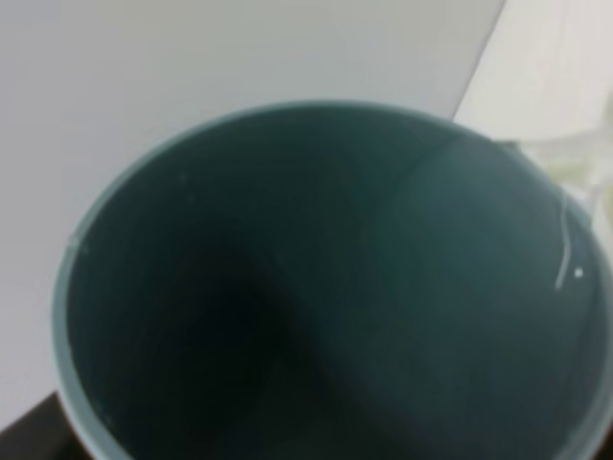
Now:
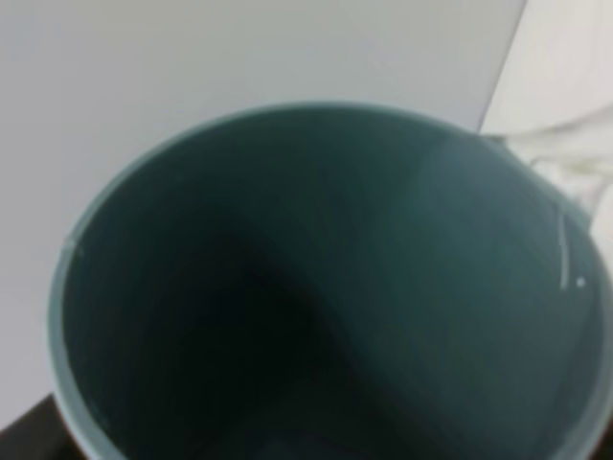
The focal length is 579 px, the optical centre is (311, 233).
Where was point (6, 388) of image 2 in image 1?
out of view
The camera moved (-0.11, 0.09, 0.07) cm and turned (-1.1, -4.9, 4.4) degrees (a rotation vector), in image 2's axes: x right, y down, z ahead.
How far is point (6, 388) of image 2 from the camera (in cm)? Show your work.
Same point in image 1: out of view, so can't triangulate
Depth by eye ≈ 29.5 cm
